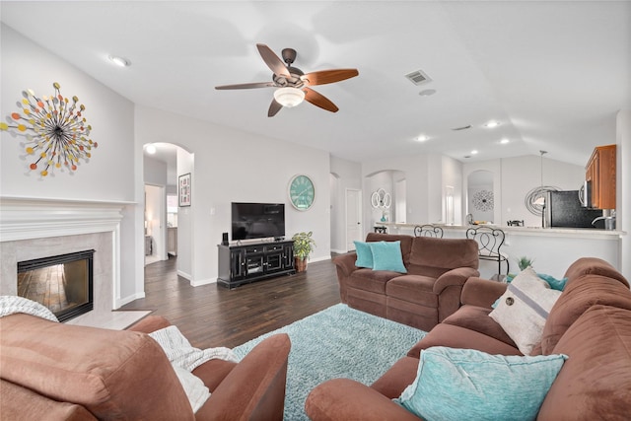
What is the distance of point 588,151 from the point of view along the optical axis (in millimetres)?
5152

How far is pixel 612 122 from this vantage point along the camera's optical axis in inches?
137

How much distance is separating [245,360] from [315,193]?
5.25 m

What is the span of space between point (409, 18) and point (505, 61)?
3.81 ft

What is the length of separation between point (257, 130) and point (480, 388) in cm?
490

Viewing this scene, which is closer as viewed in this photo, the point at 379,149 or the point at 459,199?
the point at 379,149

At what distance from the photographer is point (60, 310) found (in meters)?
2.73

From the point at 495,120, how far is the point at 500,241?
82.7 inches

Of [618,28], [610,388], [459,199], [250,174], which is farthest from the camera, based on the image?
[459,199]

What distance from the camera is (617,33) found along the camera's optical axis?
1.83 m

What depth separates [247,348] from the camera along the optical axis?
90.6 inches

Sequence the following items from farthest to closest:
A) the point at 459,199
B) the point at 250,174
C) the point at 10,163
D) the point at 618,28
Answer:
the point at 459,199 → the point at 250,174 → the point at 10,163 → the point at 618,28

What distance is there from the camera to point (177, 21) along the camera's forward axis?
211cm

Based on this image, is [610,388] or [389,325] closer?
[610,388]

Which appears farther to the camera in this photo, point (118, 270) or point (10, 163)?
point (118, 270)

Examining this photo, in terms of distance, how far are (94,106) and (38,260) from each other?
5.93 feet

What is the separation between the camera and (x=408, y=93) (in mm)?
3410

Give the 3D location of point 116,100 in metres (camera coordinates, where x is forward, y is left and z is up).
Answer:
(3.38, 2.60, 1.45)

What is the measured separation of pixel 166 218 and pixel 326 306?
215 inches

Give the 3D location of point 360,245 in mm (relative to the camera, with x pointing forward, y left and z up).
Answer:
(3352, -584, -462)

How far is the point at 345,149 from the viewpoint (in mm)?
6418

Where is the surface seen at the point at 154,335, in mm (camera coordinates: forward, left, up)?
(1410, 883, -686)

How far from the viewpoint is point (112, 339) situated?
568 millimetres
